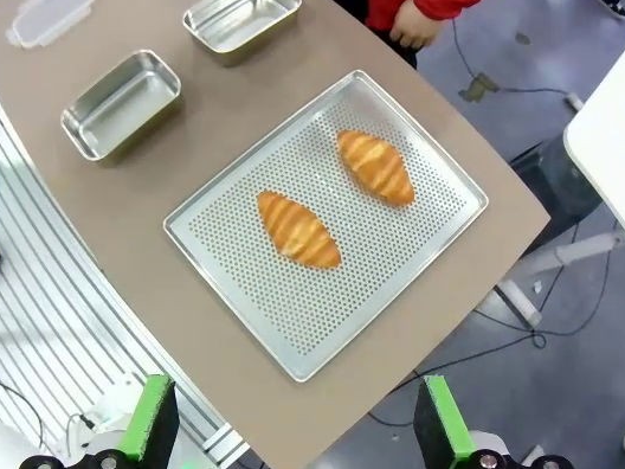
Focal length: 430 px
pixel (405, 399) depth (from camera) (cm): 143.2
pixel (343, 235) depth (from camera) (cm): 62.7
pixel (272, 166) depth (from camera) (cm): 64.3
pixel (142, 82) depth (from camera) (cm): 65.1
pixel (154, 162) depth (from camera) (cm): 63.3
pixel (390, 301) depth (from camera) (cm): 59.9
